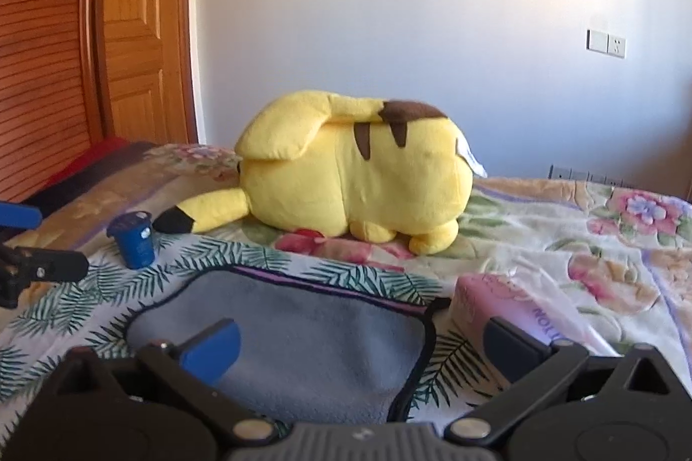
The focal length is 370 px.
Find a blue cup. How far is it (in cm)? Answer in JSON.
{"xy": [130, 229], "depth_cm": 42.0}
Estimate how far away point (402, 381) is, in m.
0.300
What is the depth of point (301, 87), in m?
1.550
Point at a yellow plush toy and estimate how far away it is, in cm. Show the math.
Pixel: (332, 164)
Edge pixels: (317, 231), (329, 93)
Span in pixels = sqrt((329 - 317)**2 + (231 - 93)**2) = 139 px
Actual span ~ 21.5 cm
Distance from the camera = focal length * actual span / span in pixels = 370 * 21.5 / 139 = 57.2 cm
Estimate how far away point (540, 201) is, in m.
0.684
